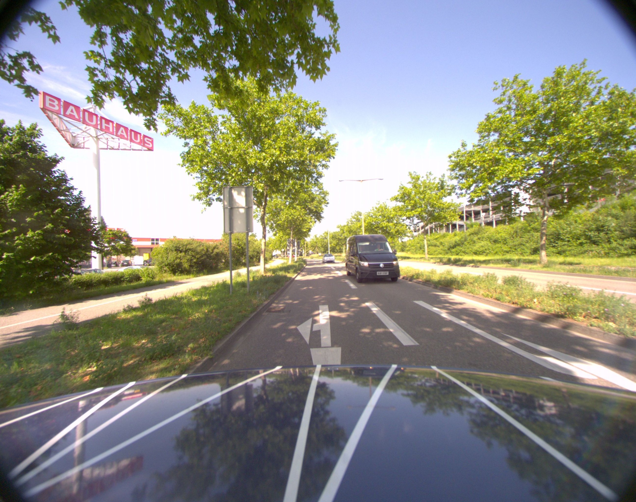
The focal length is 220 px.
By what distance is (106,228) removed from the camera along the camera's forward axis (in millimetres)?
10875

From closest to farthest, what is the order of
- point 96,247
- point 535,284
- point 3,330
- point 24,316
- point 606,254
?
point 3,330, point 24,316, point 535,284, point 96,247, point 606,254

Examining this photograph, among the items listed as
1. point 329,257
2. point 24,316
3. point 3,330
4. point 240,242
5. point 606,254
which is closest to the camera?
point 3,330

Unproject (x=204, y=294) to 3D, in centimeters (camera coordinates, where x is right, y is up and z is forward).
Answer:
(-477, -171, 930)

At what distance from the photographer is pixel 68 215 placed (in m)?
8.33

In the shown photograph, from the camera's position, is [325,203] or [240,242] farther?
[240,242]

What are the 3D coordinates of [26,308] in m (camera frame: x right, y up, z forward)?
(-9.80, -1.85, 7.49)

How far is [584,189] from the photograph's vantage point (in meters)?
13.1

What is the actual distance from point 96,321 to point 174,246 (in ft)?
39.6

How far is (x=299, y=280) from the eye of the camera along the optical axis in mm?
14185

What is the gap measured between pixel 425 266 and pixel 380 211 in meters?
22.5

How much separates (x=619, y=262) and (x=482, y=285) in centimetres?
1702

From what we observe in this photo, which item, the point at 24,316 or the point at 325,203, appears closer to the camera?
the point at 24,316

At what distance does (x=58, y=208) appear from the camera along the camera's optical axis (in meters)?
8.15

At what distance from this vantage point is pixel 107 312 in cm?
716

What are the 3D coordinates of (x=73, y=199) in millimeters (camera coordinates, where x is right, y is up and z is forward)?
(-9893, 2159, 8986)

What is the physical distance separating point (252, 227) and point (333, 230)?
69137mm

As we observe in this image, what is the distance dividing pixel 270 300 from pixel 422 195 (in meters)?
26.7

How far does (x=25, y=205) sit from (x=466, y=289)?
49.5ft

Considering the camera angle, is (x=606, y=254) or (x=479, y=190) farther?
(x=606, y=254)

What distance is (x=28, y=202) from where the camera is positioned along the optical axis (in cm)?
733

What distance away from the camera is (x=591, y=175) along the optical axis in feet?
40.6

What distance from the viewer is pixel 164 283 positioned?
1387 cm
